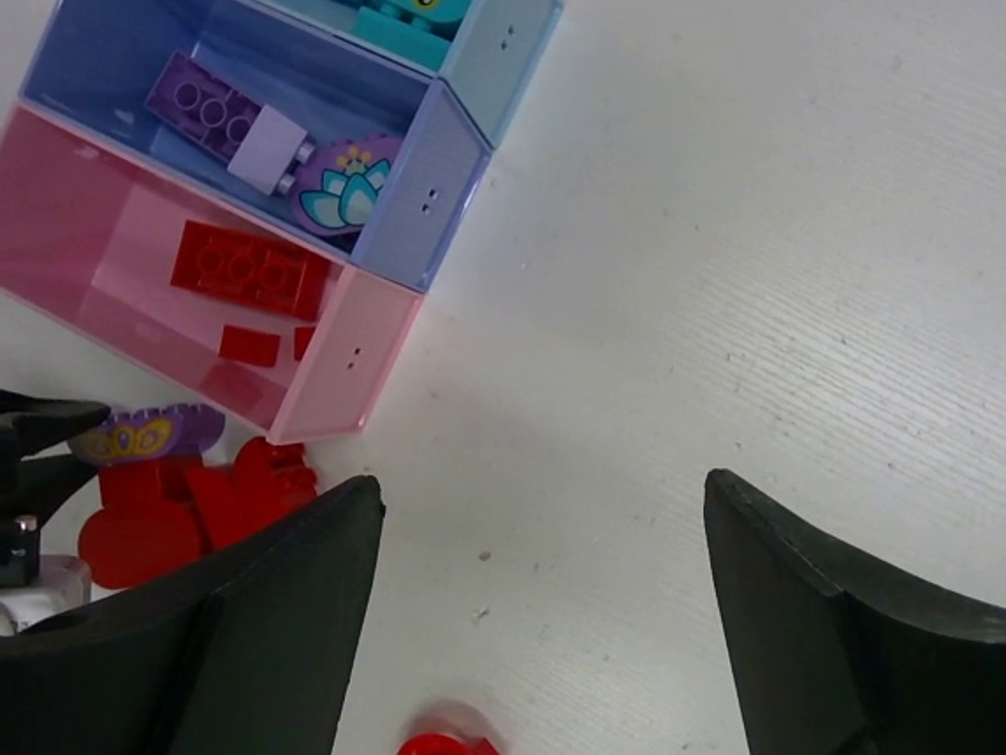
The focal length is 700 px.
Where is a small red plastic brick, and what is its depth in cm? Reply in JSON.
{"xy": [248, 347], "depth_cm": 32.9}
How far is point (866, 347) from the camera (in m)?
0.300
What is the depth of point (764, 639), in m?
0.104
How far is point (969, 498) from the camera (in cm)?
29.3
